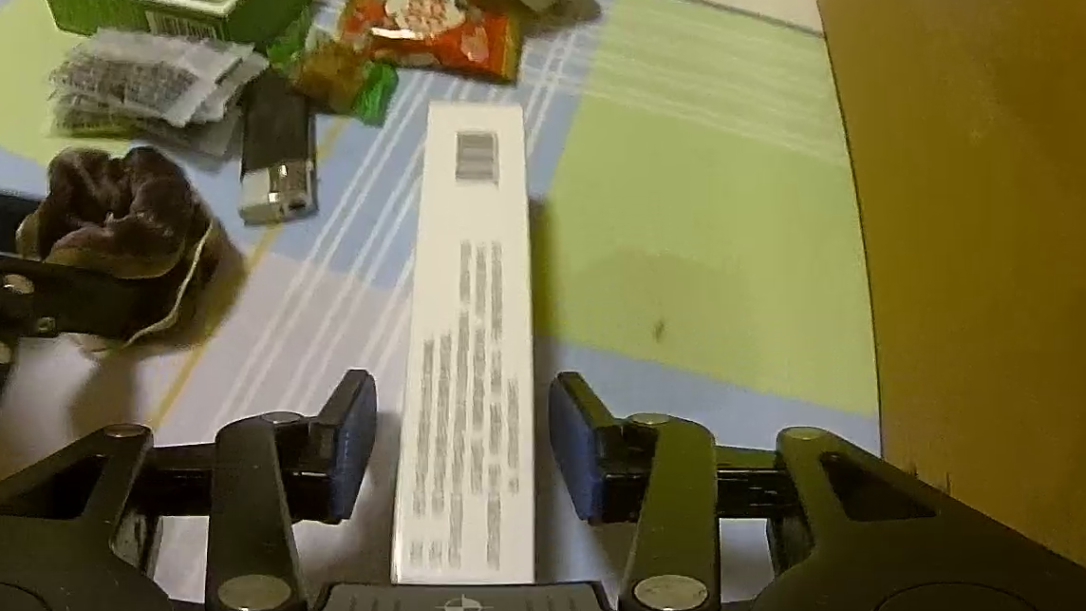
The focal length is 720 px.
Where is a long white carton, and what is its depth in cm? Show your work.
Location: (469, 321)
Edge pixels: (408, 343), (534, 345)
Size in pixels = √((534 - 408)² + (345 - 343)²) = 126 px
Actual size ≈ 2.4 cm
Depth = focal length · actual size / size in pixels = 720 · 2.4 / 126 = 13.7 cm
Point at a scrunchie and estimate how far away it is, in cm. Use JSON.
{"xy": [122, 198], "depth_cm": 18.2}
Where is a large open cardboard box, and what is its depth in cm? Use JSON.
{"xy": [986, 131], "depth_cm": 13.2}
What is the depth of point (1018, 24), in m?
0.117
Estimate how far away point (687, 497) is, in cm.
7.5
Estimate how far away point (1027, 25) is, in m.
0.113
